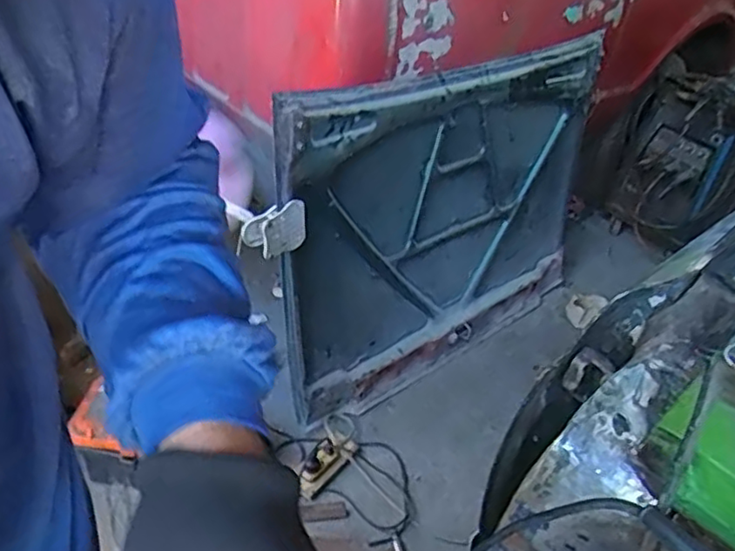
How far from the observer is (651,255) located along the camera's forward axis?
250.1 centimetres

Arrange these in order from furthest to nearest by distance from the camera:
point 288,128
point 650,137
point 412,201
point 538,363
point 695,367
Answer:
point 650,137
point 538,363
point 412,201
point 288,128
point 695,367

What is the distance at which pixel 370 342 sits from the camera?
1776 millimetres

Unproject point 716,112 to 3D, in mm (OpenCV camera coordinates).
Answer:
(1185, -555, 2177)

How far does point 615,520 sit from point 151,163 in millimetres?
423

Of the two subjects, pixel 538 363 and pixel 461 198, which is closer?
pixel 461 198

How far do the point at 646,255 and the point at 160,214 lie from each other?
250.9 centimetres

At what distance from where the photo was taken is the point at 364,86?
4.543 ft

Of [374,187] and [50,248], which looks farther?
[374,187]

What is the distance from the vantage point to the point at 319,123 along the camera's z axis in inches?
53.44

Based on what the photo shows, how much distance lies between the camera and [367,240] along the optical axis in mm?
1614

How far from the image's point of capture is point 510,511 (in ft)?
1.766

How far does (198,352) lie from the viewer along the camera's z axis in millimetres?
294

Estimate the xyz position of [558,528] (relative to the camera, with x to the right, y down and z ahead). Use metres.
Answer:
(0.152, 0.201, 0.510)

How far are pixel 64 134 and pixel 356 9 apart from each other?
1182mm

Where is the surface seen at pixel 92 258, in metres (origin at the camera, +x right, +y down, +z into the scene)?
(-0.149, -0.009, 0.347)

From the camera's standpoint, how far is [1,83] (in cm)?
21.8

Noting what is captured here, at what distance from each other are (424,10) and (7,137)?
1.320 metres

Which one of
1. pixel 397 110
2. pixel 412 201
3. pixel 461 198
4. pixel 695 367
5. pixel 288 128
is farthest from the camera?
pixel 461 198

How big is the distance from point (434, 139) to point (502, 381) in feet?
2.752

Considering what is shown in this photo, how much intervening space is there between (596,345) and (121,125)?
0.514m

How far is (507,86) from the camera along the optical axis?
64.64 inches

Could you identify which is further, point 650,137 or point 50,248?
point 650,137
